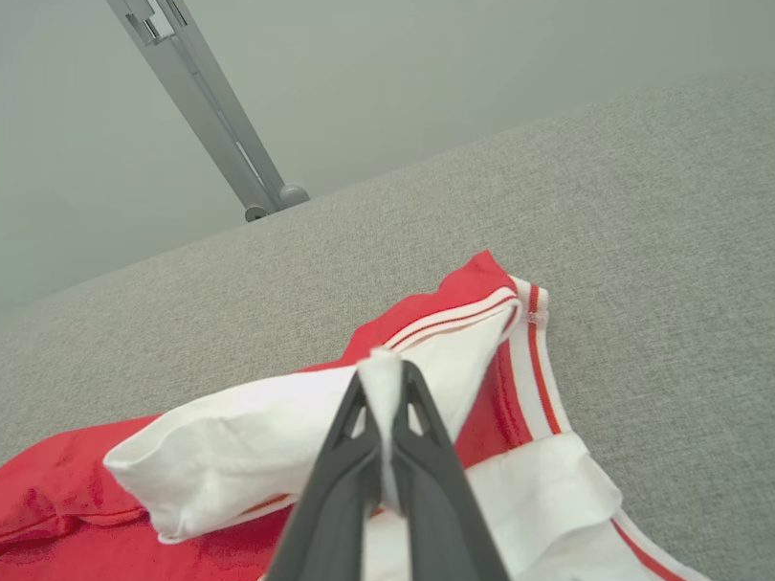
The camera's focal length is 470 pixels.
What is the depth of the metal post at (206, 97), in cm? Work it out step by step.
True size ≈ 7.4 cm
Edge pixels: (181, 114), (228, 83)
Apparent size = √((228 − 181)² + (114 − 83)²) = 56 px
Distance from the camera = focal length × true size / apparent size = 470 × 7.4 / 56 = 62.1 cm
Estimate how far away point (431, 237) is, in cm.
28.2
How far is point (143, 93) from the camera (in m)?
0.577
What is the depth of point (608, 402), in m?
0.182
